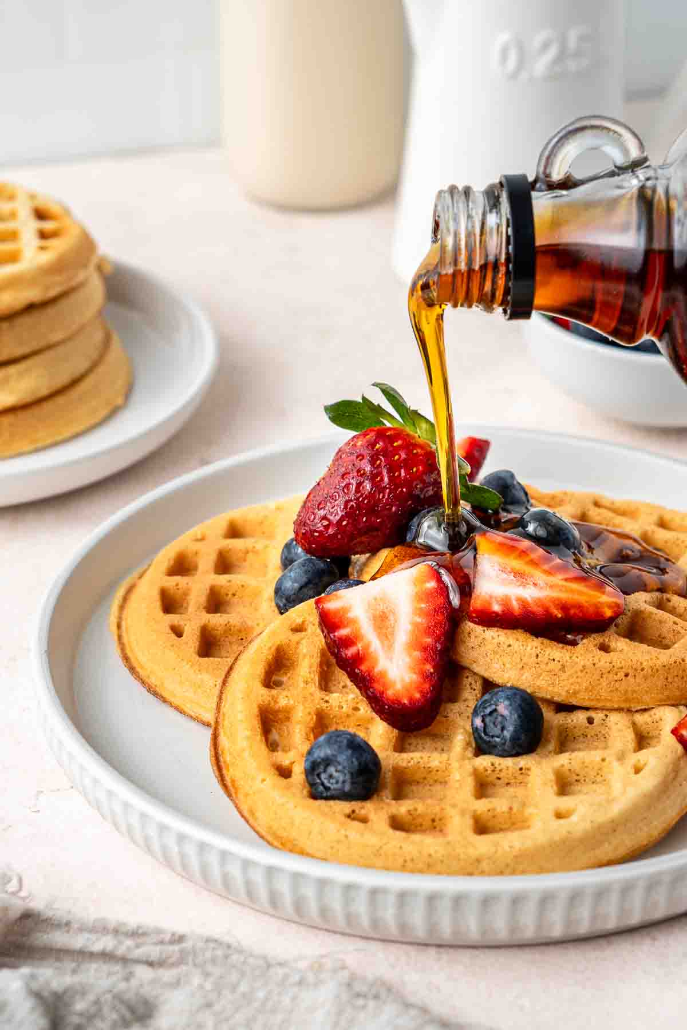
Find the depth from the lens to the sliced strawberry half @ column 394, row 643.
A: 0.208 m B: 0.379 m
B: 0.379 m
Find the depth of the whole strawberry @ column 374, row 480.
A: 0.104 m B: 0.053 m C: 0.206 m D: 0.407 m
D: 0.407 m
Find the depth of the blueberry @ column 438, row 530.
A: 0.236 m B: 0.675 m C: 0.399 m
C: 0.399 m
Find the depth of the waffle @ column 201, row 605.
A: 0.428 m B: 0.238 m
A: 0.428 m
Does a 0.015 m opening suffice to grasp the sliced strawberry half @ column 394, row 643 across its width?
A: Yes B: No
B: No
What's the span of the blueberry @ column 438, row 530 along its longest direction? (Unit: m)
0.016 m
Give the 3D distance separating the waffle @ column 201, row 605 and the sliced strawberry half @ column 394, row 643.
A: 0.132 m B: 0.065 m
B: 0.065 m
